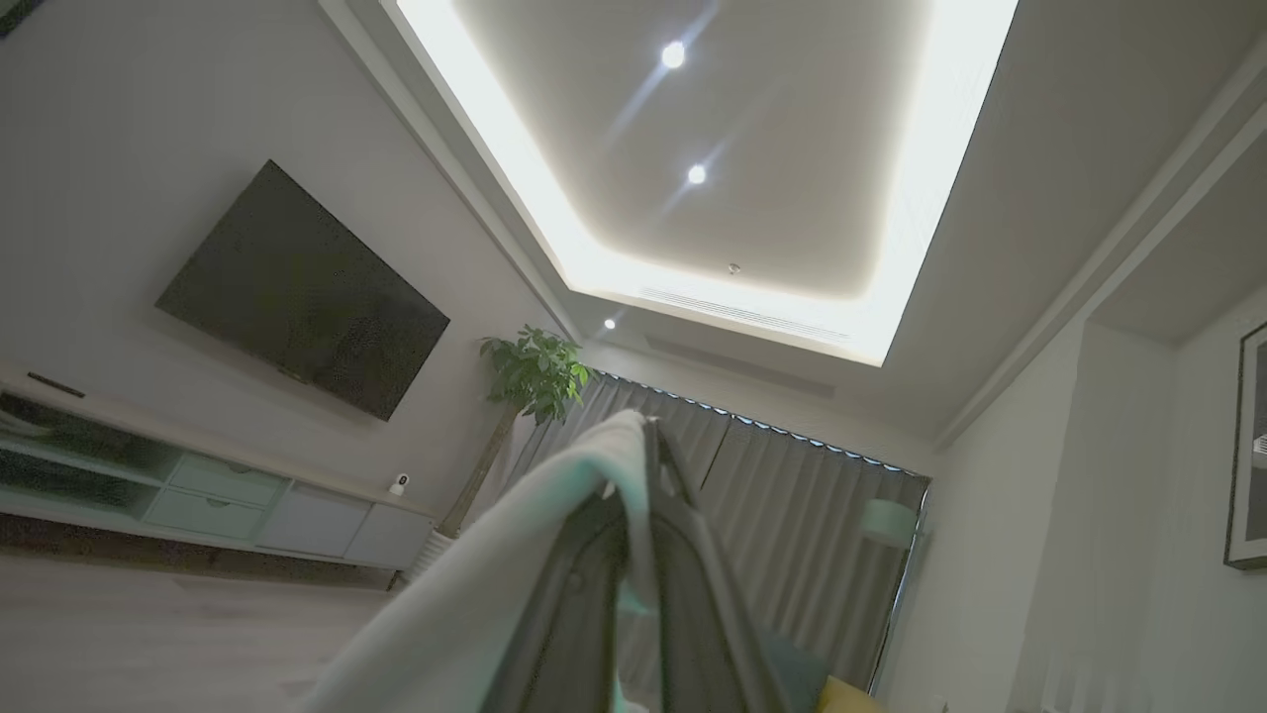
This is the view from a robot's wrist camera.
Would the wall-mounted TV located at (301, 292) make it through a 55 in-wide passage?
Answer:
Yes
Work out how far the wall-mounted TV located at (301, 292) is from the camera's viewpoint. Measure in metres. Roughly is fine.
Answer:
2.21 m
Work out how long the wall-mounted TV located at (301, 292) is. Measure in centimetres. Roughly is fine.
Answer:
118 cm
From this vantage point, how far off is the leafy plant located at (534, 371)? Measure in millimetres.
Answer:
3464 mm
